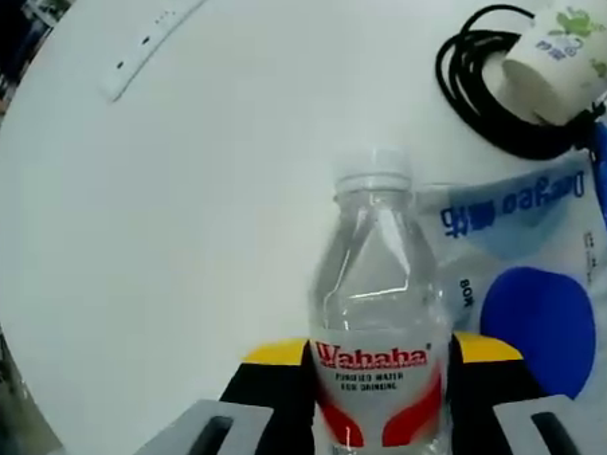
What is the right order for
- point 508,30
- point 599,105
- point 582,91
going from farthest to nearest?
point 508,30 > point 599,105 > point 582,91

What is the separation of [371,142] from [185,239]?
0.120 m

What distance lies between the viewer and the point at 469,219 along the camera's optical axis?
0.116m

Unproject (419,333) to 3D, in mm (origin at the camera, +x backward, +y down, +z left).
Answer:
(-79, 34, -35)

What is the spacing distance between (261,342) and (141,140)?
0.528ft

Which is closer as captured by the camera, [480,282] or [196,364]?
[480,282]

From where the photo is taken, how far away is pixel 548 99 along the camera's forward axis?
95mm

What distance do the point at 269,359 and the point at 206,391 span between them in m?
0.094

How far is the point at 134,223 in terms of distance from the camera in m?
0.172

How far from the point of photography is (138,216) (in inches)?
6.75

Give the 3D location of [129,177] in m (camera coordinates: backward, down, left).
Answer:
(-0.178, -0.033, 0.130)

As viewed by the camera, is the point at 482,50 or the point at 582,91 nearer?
the point at 582,91

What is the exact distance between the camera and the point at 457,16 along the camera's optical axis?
0.475 ft

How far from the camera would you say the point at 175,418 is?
152 mm

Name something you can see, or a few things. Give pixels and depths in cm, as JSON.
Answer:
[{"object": "round white table", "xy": [184, 196], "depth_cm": 16.5}]

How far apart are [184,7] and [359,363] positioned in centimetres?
31.3

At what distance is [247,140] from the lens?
0.525ft

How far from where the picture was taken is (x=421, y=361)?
7.9cm
